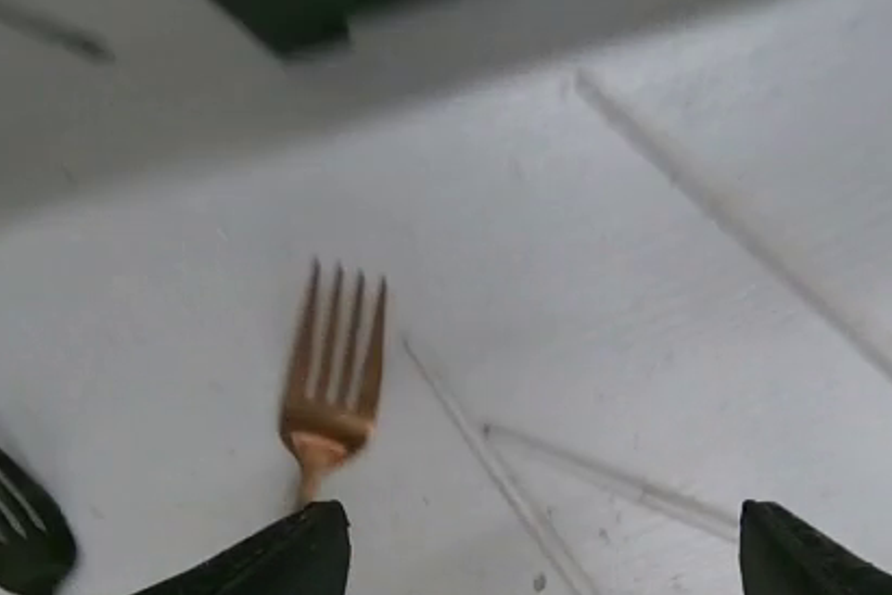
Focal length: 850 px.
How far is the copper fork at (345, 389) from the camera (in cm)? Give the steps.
Physical span ≈ 2.5 cm
Edges: (288, 380), (378, 395)
Span in pixels = √((378 − 288)² + (395 − 380)²) = 91 px
Distance = focal length × physical span / span in pixels = 850 × 2.5 / 91 = 23.4 cm
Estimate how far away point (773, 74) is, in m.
0.236
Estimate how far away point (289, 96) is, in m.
0.225
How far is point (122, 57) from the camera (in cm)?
19.2
